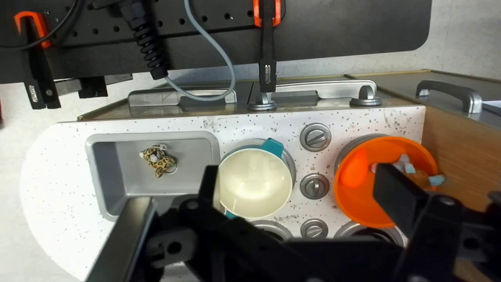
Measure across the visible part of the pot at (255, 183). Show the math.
Physical size ≈ 12.3 cm
Edge pixels: (243, 148), (265, 216)
Size in the image = √((265 - 243)² + (216 - 148)²) = 71 px
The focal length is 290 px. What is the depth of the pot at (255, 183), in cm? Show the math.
Depth = focal length · physical size / size in the image = 290 · 12.3 / 71 = 50.2 cm
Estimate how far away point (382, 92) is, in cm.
59.2
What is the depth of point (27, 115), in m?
1.20
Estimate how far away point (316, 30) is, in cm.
31.9
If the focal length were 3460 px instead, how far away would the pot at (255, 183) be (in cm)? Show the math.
Depth = focal length · physical size / size in the image = 3460 · 12.3 / 71 = 599.4 cm
